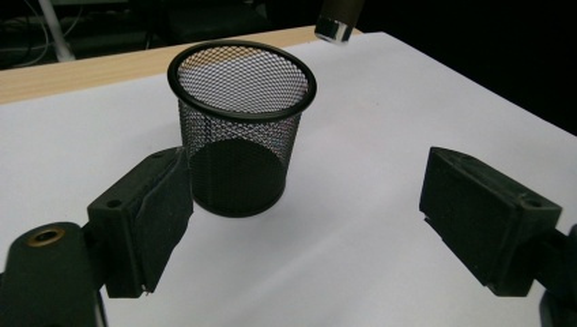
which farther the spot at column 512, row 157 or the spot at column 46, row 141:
the spot at column 512, row 157
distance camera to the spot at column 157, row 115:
29 centimeters
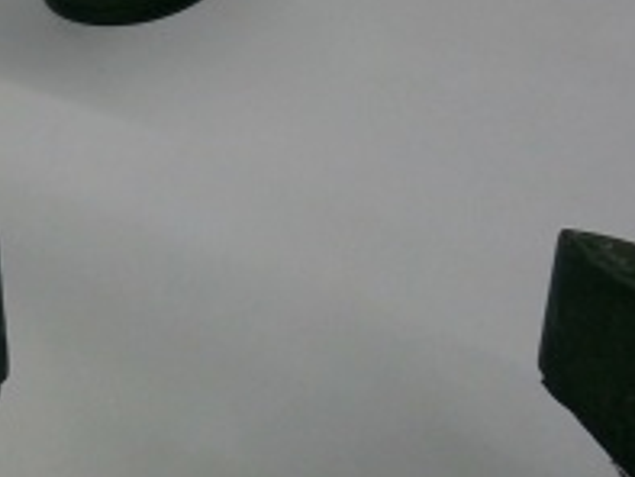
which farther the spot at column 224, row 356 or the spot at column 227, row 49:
the spot at column 227, row 49
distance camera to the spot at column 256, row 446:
16 centimeters
